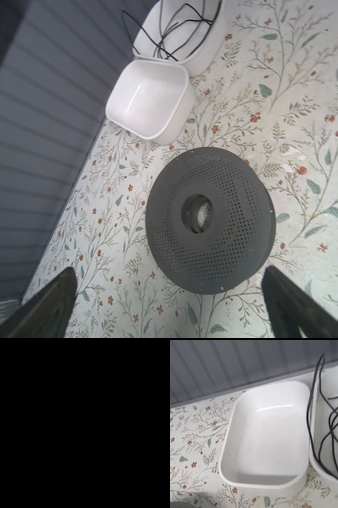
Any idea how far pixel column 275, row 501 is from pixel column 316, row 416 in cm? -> 16.6
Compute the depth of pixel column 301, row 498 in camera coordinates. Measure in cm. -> 39.2
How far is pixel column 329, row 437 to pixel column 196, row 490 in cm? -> 29.8
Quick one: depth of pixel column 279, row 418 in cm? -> 51.8
